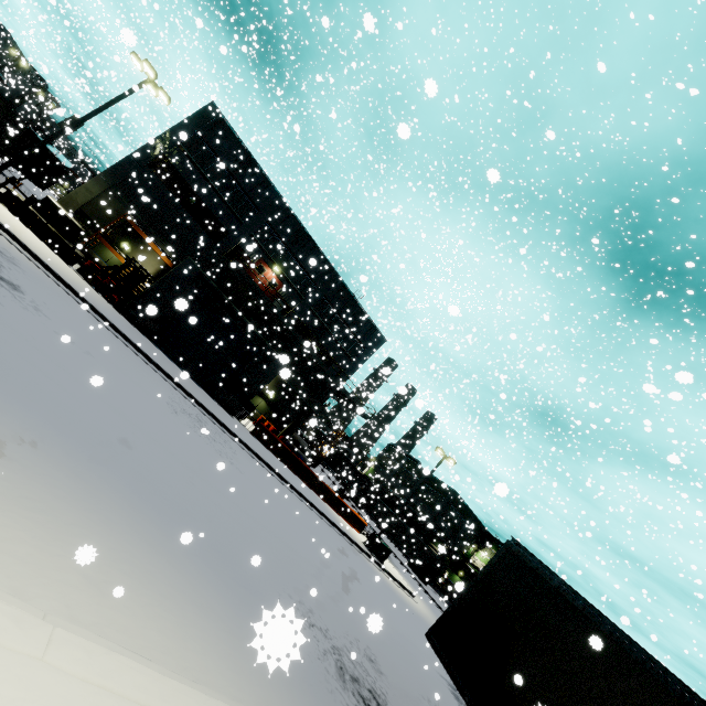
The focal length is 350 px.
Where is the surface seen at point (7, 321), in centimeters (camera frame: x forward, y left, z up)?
(794, 778, 71)

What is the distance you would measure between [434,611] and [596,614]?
30.5 metres

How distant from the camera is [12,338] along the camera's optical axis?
7.52m

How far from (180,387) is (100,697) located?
15770 millimetres

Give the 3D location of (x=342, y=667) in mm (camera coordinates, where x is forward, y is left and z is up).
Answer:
(7750, 230, -6914)

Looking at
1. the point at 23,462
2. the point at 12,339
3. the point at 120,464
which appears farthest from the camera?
the point at 12,339

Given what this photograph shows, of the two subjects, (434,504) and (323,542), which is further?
(434,504)

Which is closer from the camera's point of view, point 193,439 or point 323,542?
point 193,439

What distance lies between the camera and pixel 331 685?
6.77m

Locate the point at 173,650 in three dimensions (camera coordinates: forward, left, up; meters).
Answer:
(4.36, 2.21, -3.67)

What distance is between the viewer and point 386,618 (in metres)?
14.7

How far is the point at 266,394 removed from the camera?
32125 mm

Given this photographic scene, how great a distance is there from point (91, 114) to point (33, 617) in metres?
23.3

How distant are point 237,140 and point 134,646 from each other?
32.4 m

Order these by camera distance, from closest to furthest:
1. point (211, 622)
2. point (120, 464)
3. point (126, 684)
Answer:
point (126, 684) → point (211, 622) → point (120, 464)

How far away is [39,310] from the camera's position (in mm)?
10211

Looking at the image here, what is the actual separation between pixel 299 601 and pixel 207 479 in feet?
13.8

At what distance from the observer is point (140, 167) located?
2567 centimetres

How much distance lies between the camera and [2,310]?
8211 millimetres

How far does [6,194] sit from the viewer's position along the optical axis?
17.1 metres

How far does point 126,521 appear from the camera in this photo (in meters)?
5.65

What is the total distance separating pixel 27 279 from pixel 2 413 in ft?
29.6

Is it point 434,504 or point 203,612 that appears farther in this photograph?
point 434,504
